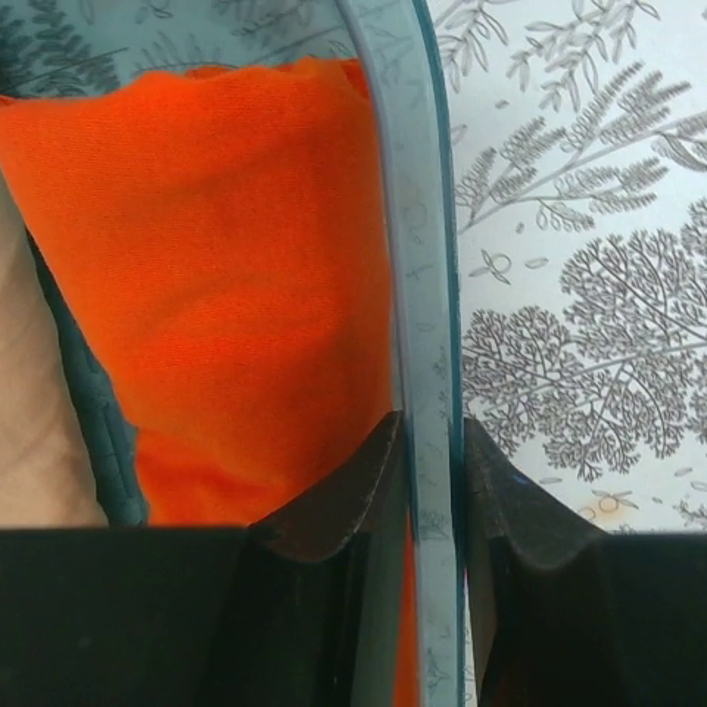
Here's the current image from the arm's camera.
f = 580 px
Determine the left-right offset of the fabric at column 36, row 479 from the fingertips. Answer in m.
0.137 left
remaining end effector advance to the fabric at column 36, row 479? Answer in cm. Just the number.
1.1
